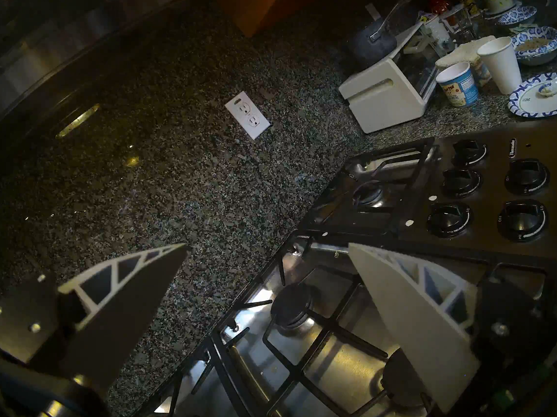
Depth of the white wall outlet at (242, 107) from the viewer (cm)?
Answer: It's about 59.5 cm away.
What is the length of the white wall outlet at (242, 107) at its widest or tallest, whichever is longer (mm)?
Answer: I'd guess 111 mm.
